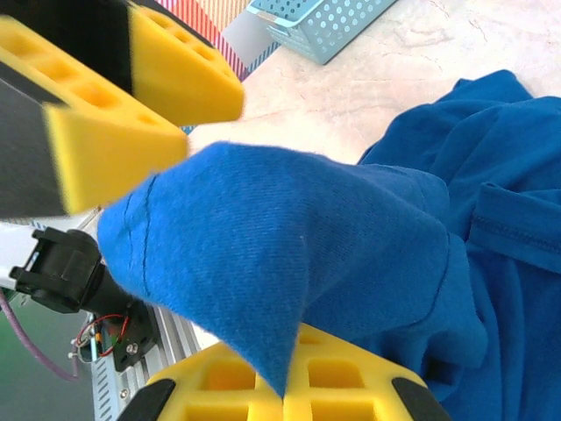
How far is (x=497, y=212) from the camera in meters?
0.212

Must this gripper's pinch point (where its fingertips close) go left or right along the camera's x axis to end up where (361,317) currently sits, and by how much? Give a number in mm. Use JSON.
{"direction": "right", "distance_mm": 24}

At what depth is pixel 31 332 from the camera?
1.943 feet

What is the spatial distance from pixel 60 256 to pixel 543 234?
44.8 cm

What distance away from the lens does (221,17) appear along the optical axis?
25.28 inches

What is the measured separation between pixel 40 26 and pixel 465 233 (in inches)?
9.94

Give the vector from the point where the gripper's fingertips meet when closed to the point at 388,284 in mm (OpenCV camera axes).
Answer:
(33, -13, 11)

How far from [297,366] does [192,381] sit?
2.0 centimetres

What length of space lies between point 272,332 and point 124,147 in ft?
0.223

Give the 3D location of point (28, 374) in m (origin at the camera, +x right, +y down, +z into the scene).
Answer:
(-0.388, 0.254, 0.534)

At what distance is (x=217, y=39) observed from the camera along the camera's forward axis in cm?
65.9

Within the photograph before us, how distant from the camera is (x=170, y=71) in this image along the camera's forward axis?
0.511ft

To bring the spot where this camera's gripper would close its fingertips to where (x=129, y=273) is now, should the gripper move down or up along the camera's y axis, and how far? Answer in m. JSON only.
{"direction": "up", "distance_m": 0.023}

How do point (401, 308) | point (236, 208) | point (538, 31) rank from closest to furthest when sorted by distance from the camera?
point (236, 208)
point (401, 308)
point (538, 31)

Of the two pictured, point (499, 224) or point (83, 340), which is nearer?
point (499, 224)

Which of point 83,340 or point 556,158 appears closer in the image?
point 556,158

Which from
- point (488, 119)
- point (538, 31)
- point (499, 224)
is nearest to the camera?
point (499, 224)

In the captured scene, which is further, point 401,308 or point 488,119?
point 488,119

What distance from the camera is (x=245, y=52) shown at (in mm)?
696

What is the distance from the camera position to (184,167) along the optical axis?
6.9cm

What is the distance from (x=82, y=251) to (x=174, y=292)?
40.6 cm

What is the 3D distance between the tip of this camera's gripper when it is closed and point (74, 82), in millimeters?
92

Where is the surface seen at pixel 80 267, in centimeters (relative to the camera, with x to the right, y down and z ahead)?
(-22.9, 6.5, 40.0)

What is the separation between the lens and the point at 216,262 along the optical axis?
0.061 meters

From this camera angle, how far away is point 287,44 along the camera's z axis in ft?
1.983

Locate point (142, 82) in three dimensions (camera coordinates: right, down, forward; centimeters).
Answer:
(-6.3, -6.1, 16.1)

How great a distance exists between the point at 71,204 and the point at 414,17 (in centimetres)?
53.1
